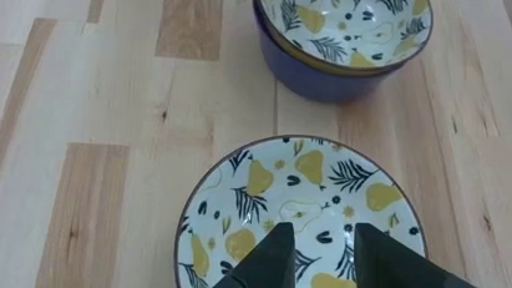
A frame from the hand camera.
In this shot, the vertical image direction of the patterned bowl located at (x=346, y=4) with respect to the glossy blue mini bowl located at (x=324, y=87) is up.
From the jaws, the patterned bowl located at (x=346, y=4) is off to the right as seen in the photo.
